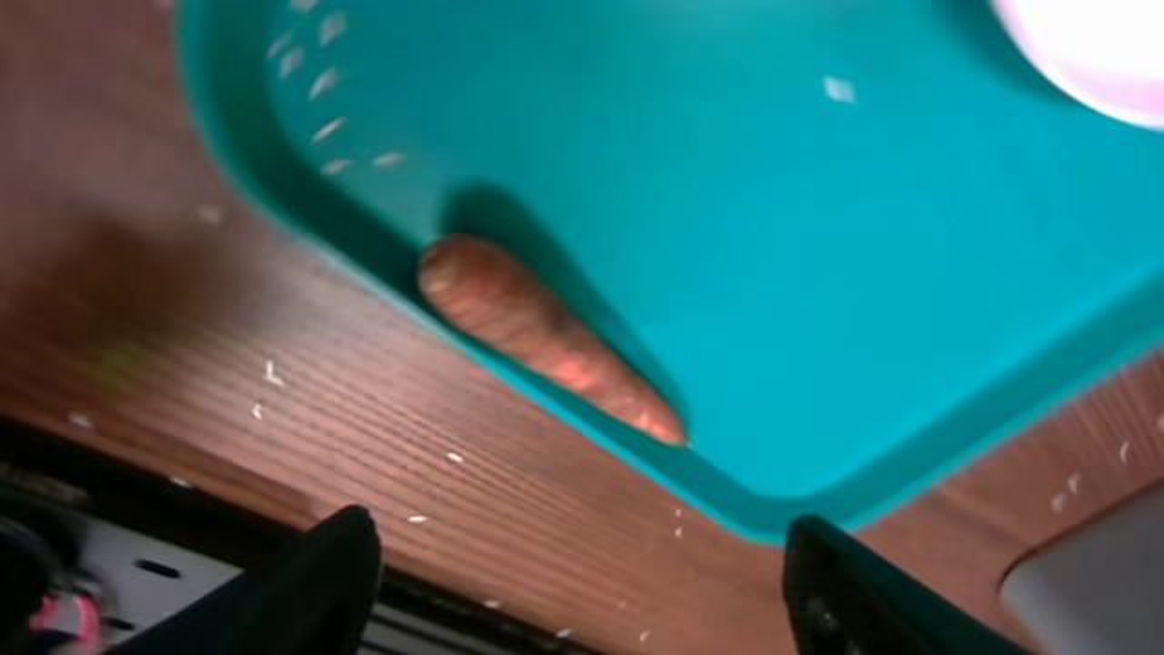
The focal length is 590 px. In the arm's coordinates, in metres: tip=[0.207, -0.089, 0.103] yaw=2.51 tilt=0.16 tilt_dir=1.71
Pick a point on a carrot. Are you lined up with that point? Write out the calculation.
Carrot: at (482, 290)
Spot straight below the gripper: (542, 247)
Offset right in the picture ≈ -0.019 m
Offset up in the picture ≈ -0.001 m
Picture right, in the arm's axes = (cos(yaw), sin(yaw)) = (cos(2.51), sin(2.51)) = (-0.807, 0.590)
Picture up, in the arm's axes = (-sin(yaw), cos(yaw)) = (-0.590, -0.807)
Move = offset right × picture right + offset up × picture up = -0.019 × (-0.807, 0.590) + (-0.001) × (-0.590, -0.807) = (0.016, -0.010) m
New position = tip + move = (0.207, -0.089) + (0.016, -0.010) = (0.223, -0.099) m
Distance to move = √(0.016² + (-0.010)²) = 0.019 m
Lined up (within 0.02 m)? 0.019 < 0.02, so yes
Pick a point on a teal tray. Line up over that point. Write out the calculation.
Teal tray: at (855, 246)
Spot straight below the gripper: (542, 247)
Offset right in the picture ≈ 0.106 m
Offset up in the picture ≈ -0.003 m
Picture right, in the arm's axes = (cos(yaw), sin(yaw)) = (cos(2.51), sin(2.51)) = (-0.807, 0.590)
Picture up, in the arm's axes = (-sin(yaw), cos(yaw)) = (-0.590, -0.807)
Move = offset right × picture right + offset up × picture up = 0.106 × (-0.807, 0.590) + (-0.003) × (-0.590, -0.807) = (-0.084, 0.065) m
New position = tip + move = (0.207, -0.089) + (-0.084, 0.065) = (0.123, -0.024) m
Distance to move = √((-0.084)² + 0.065²) = 0.106 m
Lined up already (within 0.02 m)? 0.106 ≥ 0.02, so no
